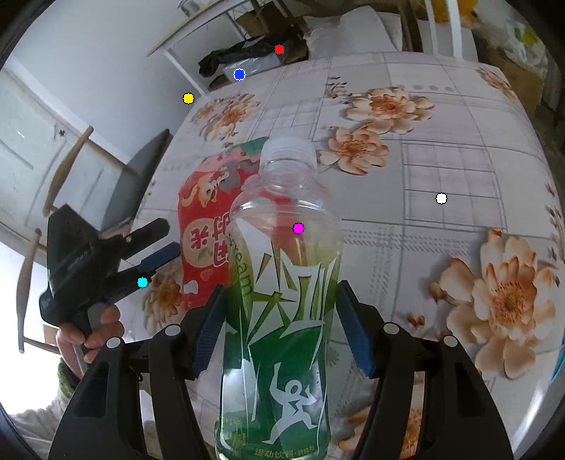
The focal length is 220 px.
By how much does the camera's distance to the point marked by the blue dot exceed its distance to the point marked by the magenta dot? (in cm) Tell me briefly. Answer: 70.6 centimetres.
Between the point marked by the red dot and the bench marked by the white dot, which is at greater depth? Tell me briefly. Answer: That's the point marked by the red dot.
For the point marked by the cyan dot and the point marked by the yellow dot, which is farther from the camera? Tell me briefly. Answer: The point marked by the yellow dot.
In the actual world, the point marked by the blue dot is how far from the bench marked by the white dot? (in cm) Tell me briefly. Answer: The distance is about 102.9 centimetres.
